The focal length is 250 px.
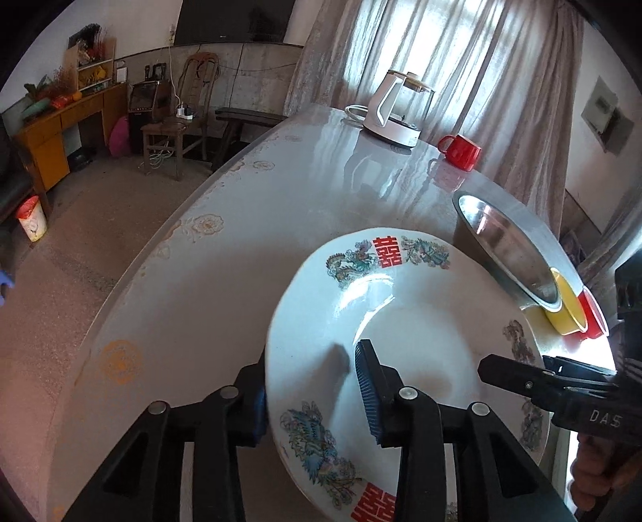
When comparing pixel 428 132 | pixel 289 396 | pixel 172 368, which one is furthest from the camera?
pixel 428 132

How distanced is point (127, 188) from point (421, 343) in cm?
195.5

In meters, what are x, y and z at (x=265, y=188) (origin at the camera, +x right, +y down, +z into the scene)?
(-0.051, -0.088, 0.222)

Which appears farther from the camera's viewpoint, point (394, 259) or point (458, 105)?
point (458, 105)

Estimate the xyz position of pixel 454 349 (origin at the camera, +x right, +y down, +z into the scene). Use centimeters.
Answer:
(9.6, 4.9, 15.0)

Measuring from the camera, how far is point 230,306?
0.450 feet

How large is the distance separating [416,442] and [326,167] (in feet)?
0.980

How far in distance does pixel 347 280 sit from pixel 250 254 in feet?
0.238

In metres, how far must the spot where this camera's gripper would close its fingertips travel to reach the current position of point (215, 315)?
0.060

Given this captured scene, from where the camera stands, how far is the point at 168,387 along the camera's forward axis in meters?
0.098

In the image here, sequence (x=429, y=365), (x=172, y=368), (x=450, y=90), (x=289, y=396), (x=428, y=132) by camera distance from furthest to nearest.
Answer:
(x=428, y=132)
(x=450, y=90)
(x=429, y=365)
(x=172, y=368)
(x=289, y=396)

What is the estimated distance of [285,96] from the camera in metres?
1.408

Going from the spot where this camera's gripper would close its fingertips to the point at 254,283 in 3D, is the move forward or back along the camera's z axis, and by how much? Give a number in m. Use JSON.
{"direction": "forward", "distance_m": 0.021}

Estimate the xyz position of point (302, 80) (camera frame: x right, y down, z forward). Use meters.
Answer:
(-0.111, -1.352, 1.263)

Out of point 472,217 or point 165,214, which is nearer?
point 472,217

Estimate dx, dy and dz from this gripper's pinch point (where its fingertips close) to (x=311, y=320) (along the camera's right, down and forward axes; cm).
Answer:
(-0.3, -1.7, -2.3)

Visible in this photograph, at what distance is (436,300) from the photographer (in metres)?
0.165

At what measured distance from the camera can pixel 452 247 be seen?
0.565 feet

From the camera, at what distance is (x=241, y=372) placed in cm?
8.6

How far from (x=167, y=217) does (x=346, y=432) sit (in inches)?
58.76

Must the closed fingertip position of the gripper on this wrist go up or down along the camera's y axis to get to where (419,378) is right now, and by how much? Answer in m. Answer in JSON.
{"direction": "down", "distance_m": 0.025}

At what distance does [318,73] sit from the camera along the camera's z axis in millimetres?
1219

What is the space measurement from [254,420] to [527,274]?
0.324 m

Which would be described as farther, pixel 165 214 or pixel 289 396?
pixel 165 214

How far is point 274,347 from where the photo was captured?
0.296 feet

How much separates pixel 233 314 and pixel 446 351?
140mm

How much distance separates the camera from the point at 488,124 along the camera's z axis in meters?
1.145
